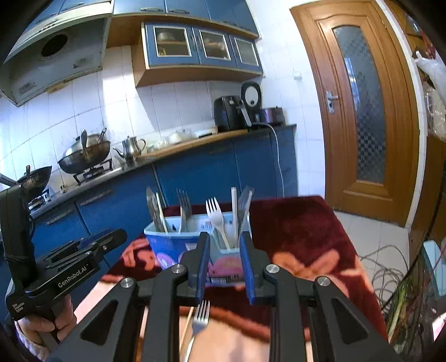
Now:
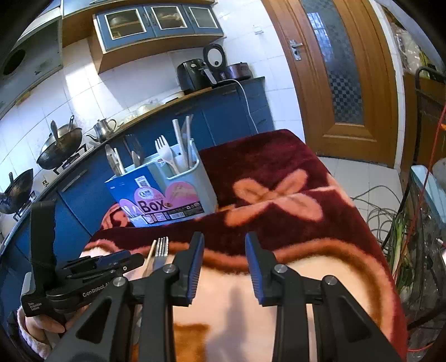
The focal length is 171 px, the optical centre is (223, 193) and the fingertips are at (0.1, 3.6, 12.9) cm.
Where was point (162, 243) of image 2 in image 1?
[203, 306]
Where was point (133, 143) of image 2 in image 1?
[181, 197]
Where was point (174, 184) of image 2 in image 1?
[226, 258]
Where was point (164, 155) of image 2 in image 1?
[214, 220]
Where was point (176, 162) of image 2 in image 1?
[225, 229]
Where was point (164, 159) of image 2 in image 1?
[213, 224]
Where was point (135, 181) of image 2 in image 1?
[185, 246]
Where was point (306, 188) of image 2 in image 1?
[337, 270]
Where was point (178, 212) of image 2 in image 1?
[221, 278]
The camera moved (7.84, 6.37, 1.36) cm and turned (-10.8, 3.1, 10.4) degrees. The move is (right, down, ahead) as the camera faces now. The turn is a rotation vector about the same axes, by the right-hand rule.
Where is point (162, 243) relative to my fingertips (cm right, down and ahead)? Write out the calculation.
Same point in image 1: (203, 306)
Lens distortion: too large to triangulate
Depth ~ 24.9 cm
Right of the camera ~ -9.5 cm
Down from the camera ~ 7.9 cm
Offset = (right, down, depth) - fingertips = (-9.5, 7.9, 24.9) - (0.1, 3.6, 12.9) = (-9.6, 4.3, 12.0) cm
If I closed now, would that point be between the fingertips? no
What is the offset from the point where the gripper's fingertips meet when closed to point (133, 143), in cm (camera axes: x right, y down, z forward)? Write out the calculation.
Same point in image 1: (181, 197)
Lens distortion: too large to triangulate
Depth ~ 27.9 cm
Right of the camera ~ -16.9 cm
Down from the camera ~ -9.3 cm
Offset = (right, down, depth) - fingertips = (-16.9, -9.3, 27.9) - (0.1, 3.6, 12.9) = (-17.0, -12.9, 15.0) cm
If I closed now, would that point be between the fingertips? no
